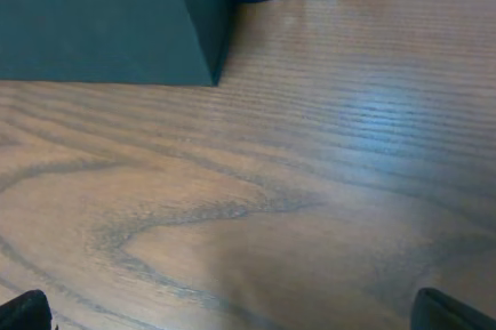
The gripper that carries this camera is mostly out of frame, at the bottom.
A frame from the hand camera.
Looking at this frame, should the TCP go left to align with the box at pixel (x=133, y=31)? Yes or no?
yes
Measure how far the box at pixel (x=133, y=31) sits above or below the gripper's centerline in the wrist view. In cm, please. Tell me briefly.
The box at pixel (x=133, y=31) is 6.3 cm up.
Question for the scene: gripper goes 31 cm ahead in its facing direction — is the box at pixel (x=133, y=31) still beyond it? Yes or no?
no
